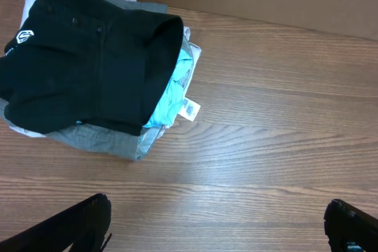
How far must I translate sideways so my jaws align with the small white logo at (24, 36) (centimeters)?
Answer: From here, 26.1 cm left.
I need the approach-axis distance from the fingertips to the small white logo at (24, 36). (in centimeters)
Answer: 25.3 cm ahead.
